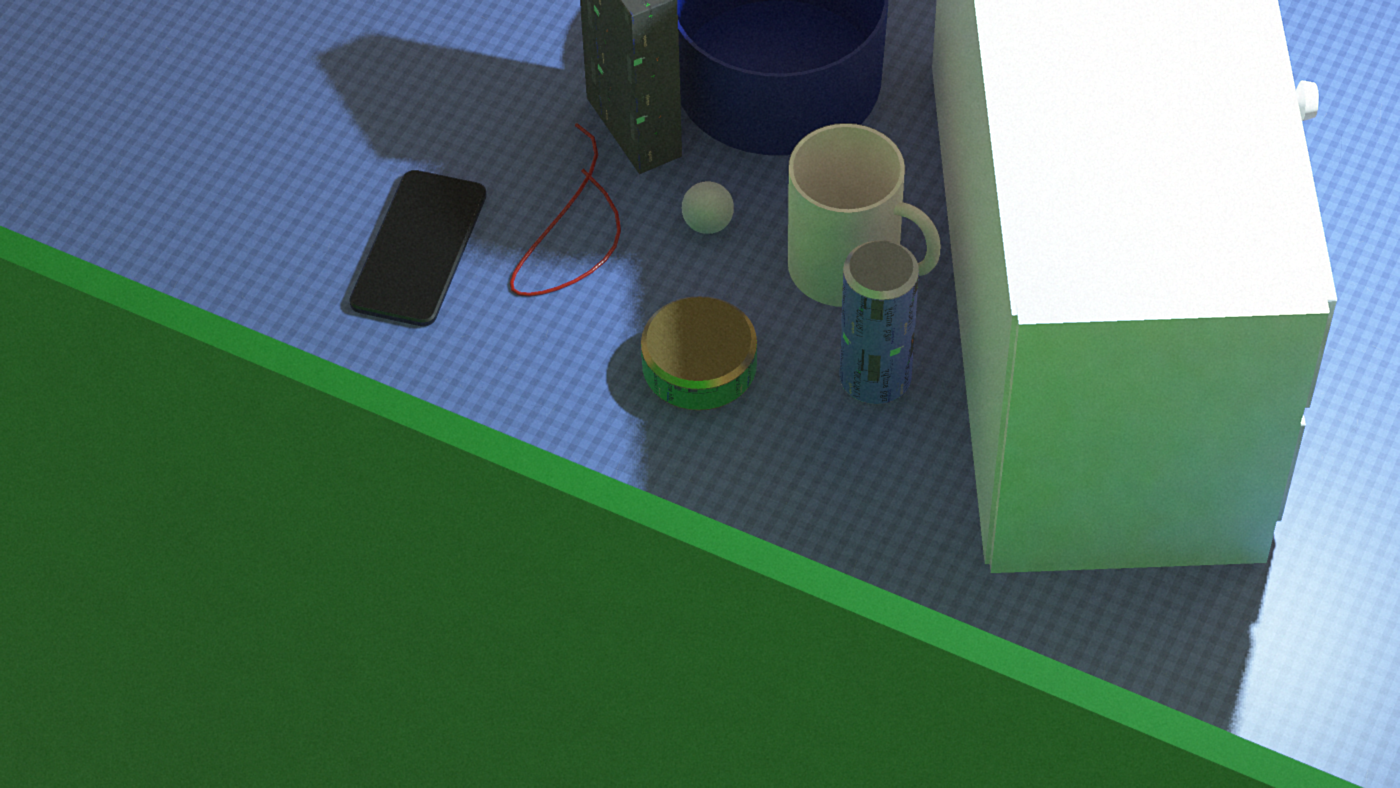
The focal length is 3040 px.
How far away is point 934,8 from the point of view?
246.0 cm

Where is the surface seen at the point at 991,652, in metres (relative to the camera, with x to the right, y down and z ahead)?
(0.154, 0.137, 1.606)

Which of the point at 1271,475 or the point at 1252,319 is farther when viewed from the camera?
the point at 1271,475

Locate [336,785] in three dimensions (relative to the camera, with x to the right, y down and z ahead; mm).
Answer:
(-256, 276, 2141)

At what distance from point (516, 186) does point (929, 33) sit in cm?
36.2

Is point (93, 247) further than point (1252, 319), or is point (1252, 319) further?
point (93, 247)

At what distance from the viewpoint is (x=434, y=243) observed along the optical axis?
7.594 feet

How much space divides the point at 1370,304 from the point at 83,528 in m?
0.962

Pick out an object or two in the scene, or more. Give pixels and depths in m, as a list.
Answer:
- phone [418, 248]: 2.312 m

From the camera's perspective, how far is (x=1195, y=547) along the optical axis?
2124mm

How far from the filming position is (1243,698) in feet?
6.822

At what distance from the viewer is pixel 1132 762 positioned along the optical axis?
5.265 feet

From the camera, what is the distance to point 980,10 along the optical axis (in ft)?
6.774

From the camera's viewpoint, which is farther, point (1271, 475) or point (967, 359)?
point (967, 359)

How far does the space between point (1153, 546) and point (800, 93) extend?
1.491 feet

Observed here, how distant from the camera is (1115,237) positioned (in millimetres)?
1947

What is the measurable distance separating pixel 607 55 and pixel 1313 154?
555mm

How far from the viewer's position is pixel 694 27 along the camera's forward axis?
2.436m
